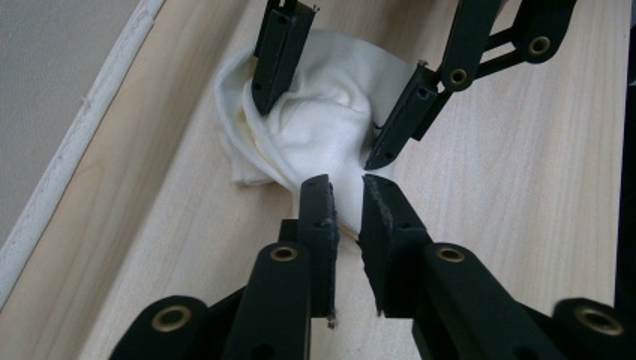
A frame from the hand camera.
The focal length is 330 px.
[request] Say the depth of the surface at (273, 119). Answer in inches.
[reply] Maybe 4.4 in.
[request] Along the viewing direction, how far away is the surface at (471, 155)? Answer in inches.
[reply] That's 6.1 in.
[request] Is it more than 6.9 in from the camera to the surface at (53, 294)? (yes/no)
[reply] No.
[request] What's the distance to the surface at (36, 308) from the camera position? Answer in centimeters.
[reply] The camera is 12.5 cm from the surface at (36, 308).
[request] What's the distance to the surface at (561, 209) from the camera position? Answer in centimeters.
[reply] I'd estimate 15.2 cm.
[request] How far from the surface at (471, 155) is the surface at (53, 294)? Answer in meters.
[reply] That's roughly 0.190 m.
